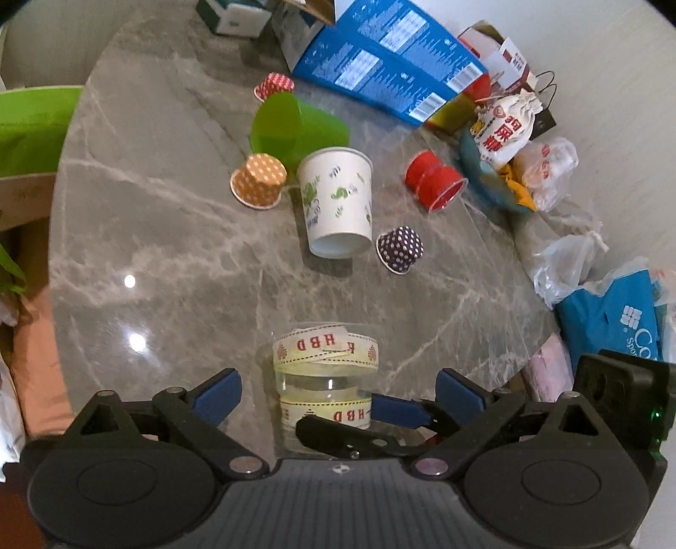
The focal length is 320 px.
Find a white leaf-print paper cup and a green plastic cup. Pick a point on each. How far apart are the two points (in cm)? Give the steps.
White leaf-print paper cup: at (334, 178), depth ≈ 24.8 cm
Green plastic cup: at (290, 128), depth ≈ 25.0 cm
Offset across the image ≈ 6.6 cm
Depth offset = 25.0 - 24.8 = 0.2 cm
Total distance = √(offset across the image² + depth offset²) = √(6.6² + 0.2²) = 6.6 cm
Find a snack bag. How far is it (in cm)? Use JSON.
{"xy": [503, 130], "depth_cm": 48.9}
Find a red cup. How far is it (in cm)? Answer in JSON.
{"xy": [444, 183], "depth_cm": 37.8}
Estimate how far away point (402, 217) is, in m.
0.387
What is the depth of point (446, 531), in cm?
3.9
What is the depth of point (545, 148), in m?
0.505
